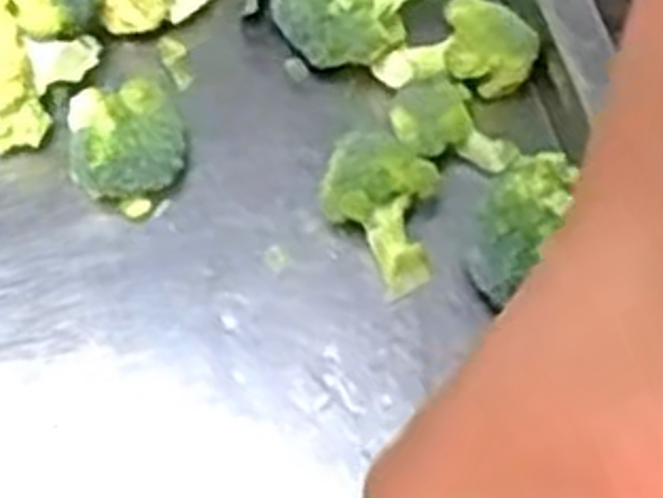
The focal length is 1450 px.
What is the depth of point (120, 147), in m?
0.550
